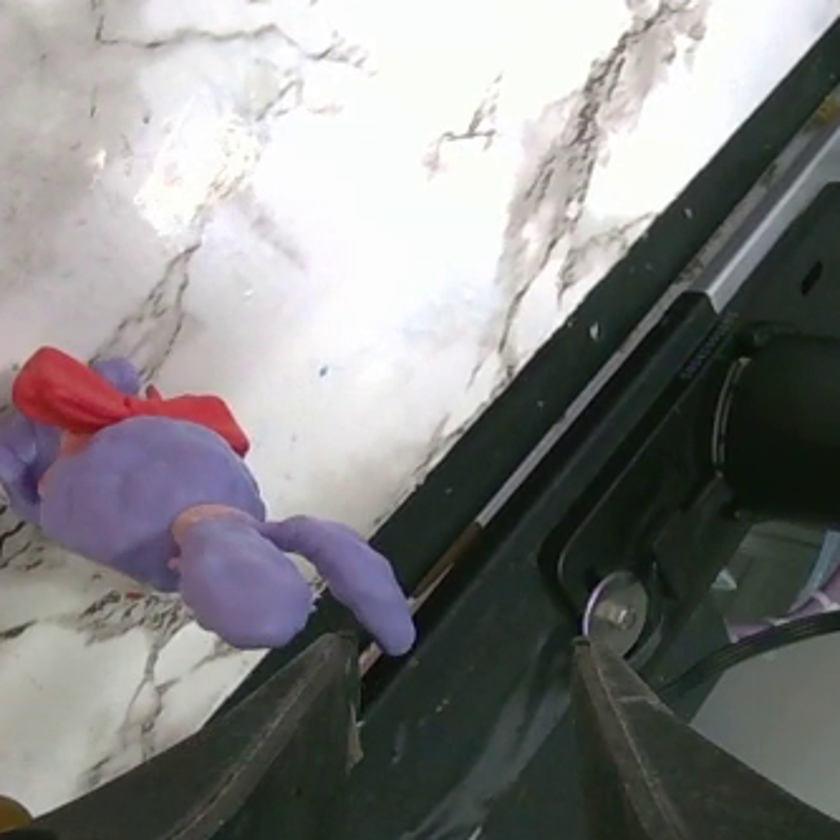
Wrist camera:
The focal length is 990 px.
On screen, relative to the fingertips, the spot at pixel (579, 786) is lower.
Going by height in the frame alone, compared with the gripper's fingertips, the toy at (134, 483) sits higher.
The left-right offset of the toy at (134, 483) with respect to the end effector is 5.1 centimetres to the left.
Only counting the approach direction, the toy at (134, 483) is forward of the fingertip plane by 2.3 centimetres.
